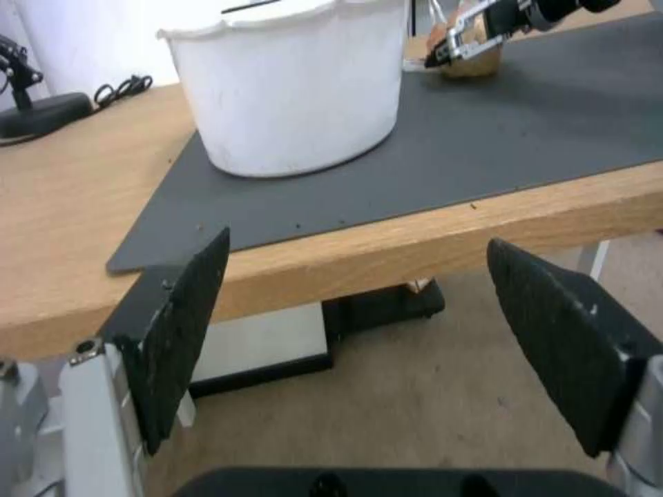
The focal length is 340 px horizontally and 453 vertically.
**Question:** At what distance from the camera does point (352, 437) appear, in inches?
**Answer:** 38.2 in

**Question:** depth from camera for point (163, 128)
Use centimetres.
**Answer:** 46.3 cm

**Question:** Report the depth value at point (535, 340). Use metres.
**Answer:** 0.096 m

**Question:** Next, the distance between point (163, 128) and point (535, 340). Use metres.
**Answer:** 0.491 m

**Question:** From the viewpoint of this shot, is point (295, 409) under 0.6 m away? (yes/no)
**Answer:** no

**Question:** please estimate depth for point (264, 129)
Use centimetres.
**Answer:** 24.5 cm

